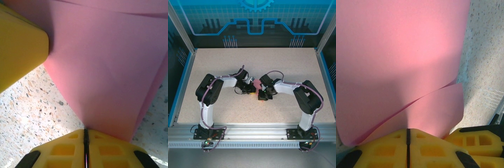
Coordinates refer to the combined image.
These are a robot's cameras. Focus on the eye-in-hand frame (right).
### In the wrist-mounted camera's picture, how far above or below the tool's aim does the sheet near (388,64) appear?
Up by 0.052 m

